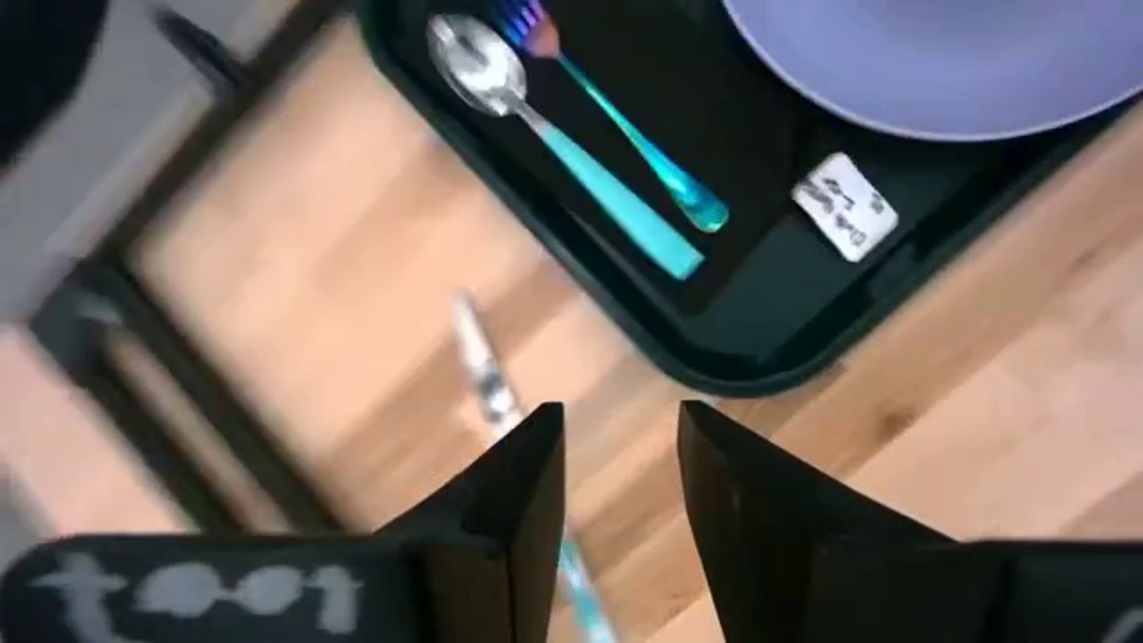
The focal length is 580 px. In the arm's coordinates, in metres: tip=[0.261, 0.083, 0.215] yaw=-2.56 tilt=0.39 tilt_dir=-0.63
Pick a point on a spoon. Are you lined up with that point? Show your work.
Spoon: pixel (467, 58)
Spot straight below the gripper: (651, 365)
Offset right in the image: about -0.106 m
Offset up in the image: about 0.180 m
Image right, in the arm's axes = (cos(yaw), sin(yaw)) = (cos(-2.56), sin(-2.56)) = (-0.836, -0.549)
Image up, in the arm's axes = (-sin(yaw), cos(yaw)) = (0.549, -0.836)
Move = offset right * image right + offset up * image up = -0.106 * (-0.836, -0.549) + 0.180 * (0.549, -0.836) = (0.187, -0.092) m
Target = tip + move = (0.261, 0.083) + (0.187, -0.092) = (0.448, -0.009) m
Distance to move = sqrt(0.187^2 + (-0.092)^2) = 0.208 m
Lined up (within 0.02 m)? 0.208 >= 0.02, so no
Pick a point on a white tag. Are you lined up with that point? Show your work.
White tag: pixel (843, 202)
Spot straight below the gripper: (651, 365)
Offset right in the image: about 0.104 m
Offset up in the image: about 0.089 m
Image right, in the arm's axes = (cos(yaw), sin(yaw)) = (cos(-2.56), sin(-2.56)) = (-0.836, -0.549)
Image up, in the arm's axes = (-sin(yaw), cos(yaw)) = (0.549, -0.836)
Move = offset right * image right + offset up * image up = 0.104 * (-0.836, -0.549) + 0.089 * (0.549, -0.836) = (-0.038, -0.132) m
Target = tip + move = (0.261, 0.083) + (-0.038, -0.132) = (0.223, -0.049) m
Distance to move = sqrt((-0.038)^2 + (-0.132)^2) = 0.137 m
Lined up (within 0.02 m)? 0.137 >= 0.02, so no
